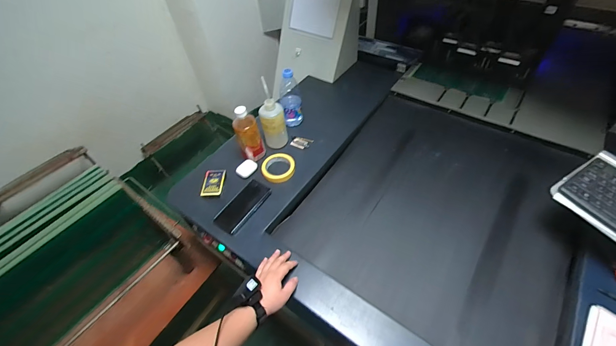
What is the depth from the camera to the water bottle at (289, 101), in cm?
96.4
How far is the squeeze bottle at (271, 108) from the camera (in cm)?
89.0
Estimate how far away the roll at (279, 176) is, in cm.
89.7
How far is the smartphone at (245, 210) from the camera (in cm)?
82.8
